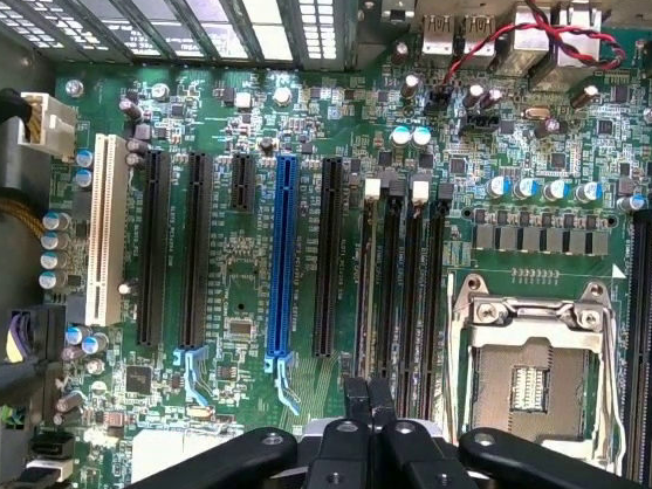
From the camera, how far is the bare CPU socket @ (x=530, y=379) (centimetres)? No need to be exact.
Around 21 centimetres
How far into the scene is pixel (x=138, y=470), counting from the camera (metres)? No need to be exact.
Around 0.21 metres
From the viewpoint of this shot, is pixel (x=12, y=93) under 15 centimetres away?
No
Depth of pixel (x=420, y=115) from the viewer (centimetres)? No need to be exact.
Around 22 centimetres
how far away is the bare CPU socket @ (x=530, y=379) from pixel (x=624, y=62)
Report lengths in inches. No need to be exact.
Around 6 inches
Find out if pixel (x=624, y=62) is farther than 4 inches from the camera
Yes
